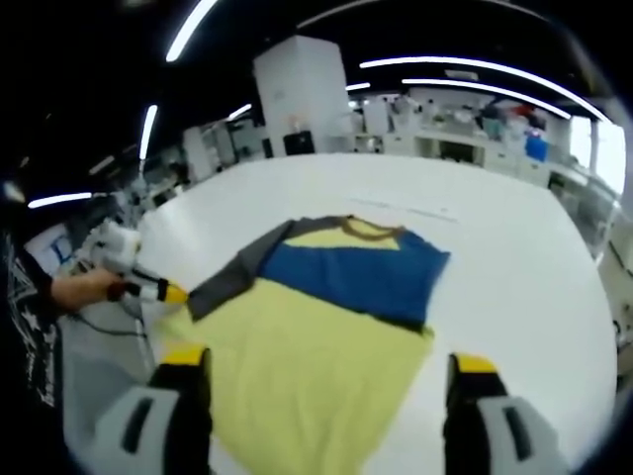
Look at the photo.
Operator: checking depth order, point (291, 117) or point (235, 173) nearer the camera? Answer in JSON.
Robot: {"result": "point (235, 173)"}
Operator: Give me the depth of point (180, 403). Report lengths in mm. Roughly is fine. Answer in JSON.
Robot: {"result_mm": 49}
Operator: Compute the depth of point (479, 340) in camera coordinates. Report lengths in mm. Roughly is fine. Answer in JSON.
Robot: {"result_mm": 181}
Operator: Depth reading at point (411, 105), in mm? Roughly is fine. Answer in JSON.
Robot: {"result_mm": 2793}
